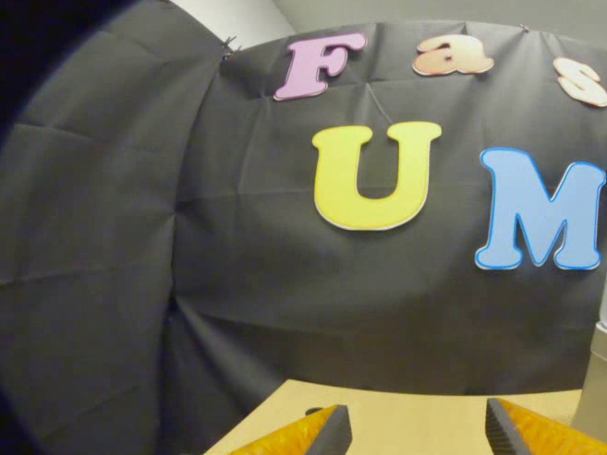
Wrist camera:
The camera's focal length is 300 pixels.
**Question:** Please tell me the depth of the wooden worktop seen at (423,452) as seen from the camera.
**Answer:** 349 millimeters.

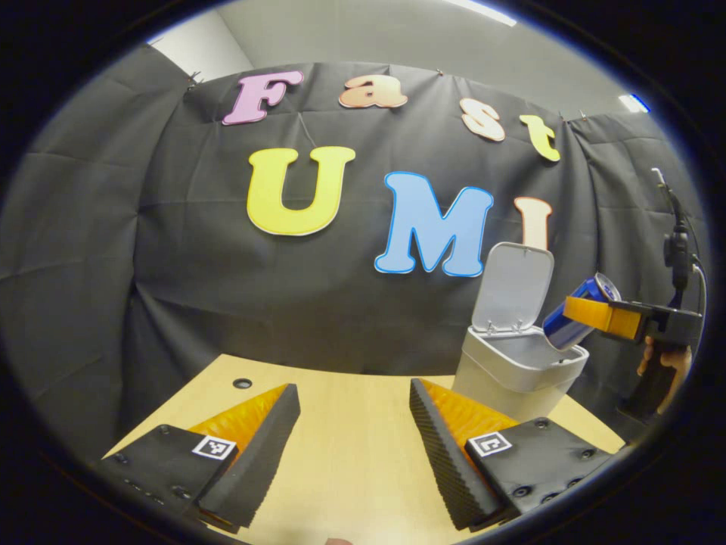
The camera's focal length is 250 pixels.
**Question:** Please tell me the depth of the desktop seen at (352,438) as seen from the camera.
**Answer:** 441 millimeters.

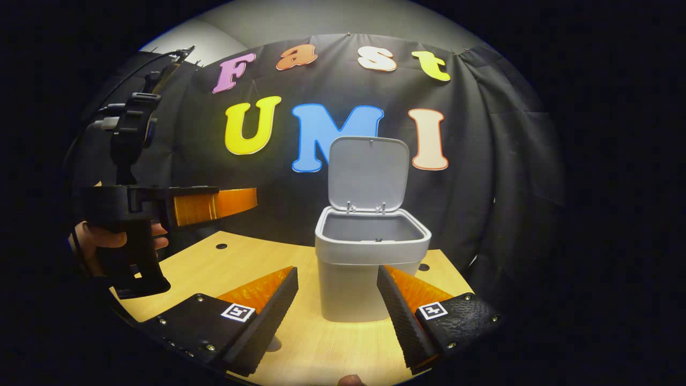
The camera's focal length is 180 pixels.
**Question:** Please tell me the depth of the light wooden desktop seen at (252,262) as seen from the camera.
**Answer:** 512 millimeters.

